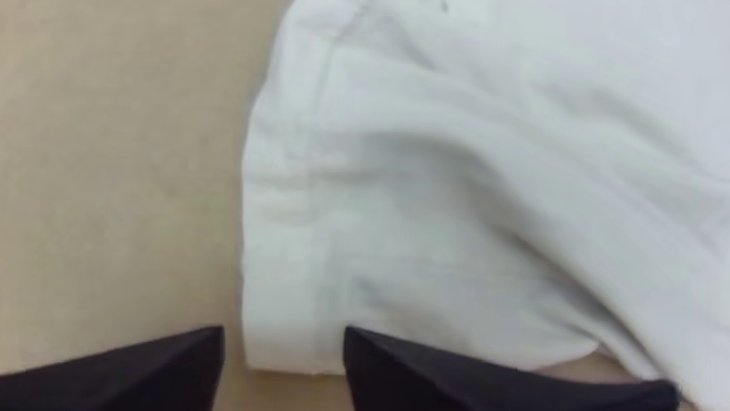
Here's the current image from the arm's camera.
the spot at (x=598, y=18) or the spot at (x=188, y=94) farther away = spot at (x=598, y=18)
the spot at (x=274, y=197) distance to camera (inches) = 5
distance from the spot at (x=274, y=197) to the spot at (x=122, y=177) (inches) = 2
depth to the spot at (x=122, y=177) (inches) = 5
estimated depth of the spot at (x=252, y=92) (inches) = 6
